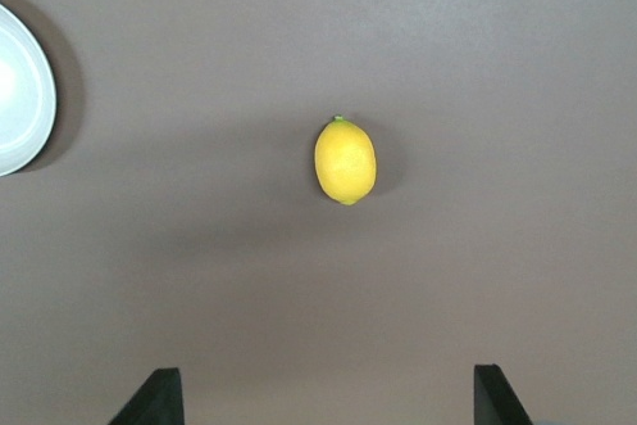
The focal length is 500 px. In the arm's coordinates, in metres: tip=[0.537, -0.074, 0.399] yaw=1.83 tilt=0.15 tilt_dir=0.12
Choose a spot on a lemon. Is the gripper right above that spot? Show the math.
Lemon: pixel (344, 162)
Going straight down, the gripper lands at: (354, 162)
Gap right in the picture: about -0.010 m
Gap up in the picture: about 0.000 m
Picture right, in the arm's axes = (cos(yaw), sin(yaw)) = (cos(1.83), sin(1.83)) = (-0.256, 0.967)
Picture up, in the arm's axes = (-sin(yaw), cos(yaw)) = (-0.967, -0.256)
Move = gap right * picture right + gap up * picture up = -0.010 * (-0.256, 0.967) + 0.000 * (-0.967, -0.256) = (0.003, -0.010) m
Target = tip + move = (0.537, -0.074) + (0.003, -0.010) = (0.540, -0.084) m
Length of the move = sqrt(0.003^2 + (-0.010)^2) = 0.010 m
Lined up (within 0.02 m)? 0.010 < 0.02, so yes
